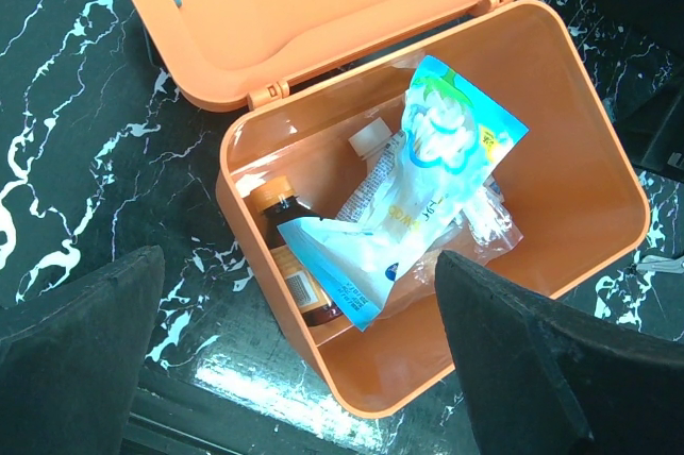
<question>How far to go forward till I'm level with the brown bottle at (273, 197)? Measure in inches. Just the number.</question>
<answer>4.6</answer>
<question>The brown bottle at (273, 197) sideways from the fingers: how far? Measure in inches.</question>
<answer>left: 0.7</answer>
